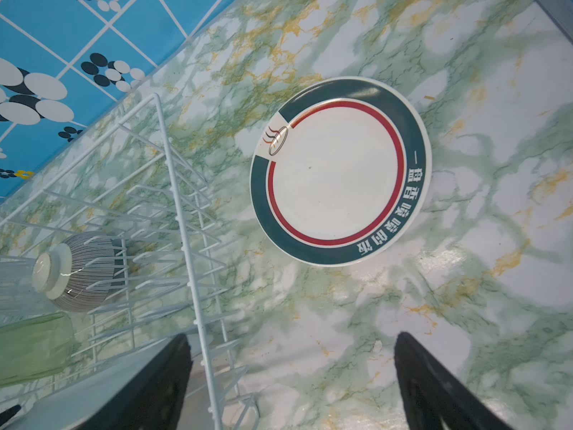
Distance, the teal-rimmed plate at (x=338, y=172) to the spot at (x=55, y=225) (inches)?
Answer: 23 in
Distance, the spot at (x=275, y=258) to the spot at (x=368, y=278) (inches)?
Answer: 4 in
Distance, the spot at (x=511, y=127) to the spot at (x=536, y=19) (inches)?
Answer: 4 in
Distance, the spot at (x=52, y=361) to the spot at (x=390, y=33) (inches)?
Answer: 23 in
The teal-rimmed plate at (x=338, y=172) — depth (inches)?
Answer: 10 in
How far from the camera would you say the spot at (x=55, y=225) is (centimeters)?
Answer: 50 cm
